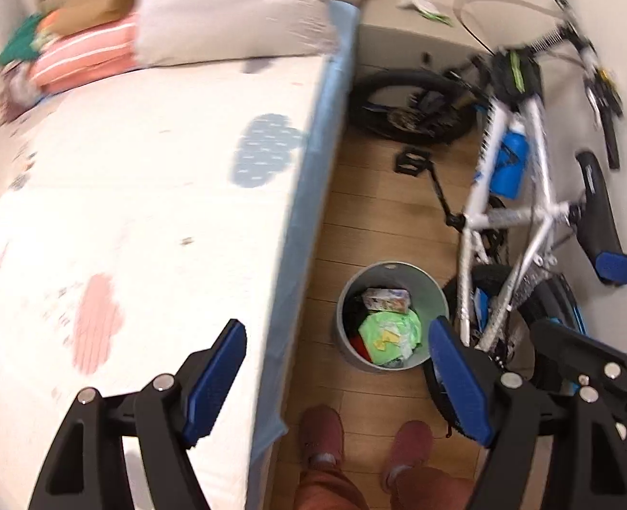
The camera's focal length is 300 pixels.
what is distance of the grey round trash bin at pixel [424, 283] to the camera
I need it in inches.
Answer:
~23.4 in
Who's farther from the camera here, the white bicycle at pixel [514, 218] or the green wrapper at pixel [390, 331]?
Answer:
the green wrapper
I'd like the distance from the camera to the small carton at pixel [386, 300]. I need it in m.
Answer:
~0.732 m
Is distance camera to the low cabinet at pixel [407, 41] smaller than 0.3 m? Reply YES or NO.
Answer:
NO
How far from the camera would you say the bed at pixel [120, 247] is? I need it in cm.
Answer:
~38.5 cm
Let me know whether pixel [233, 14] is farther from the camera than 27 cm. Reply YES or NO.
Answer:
YES
